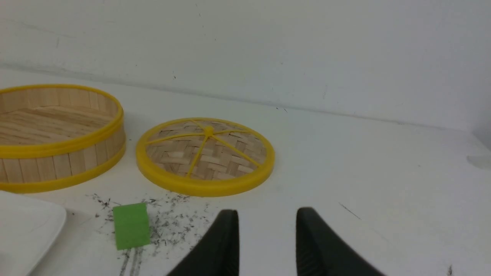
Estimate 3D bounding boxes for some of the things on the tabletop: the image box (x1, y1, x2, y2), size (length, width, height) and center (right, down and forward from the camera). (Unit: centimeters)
green block: [113, 203, 150, 250]; [3.4, 3.2, 3.5]; [-12.7, 10.2, 39.2] cm

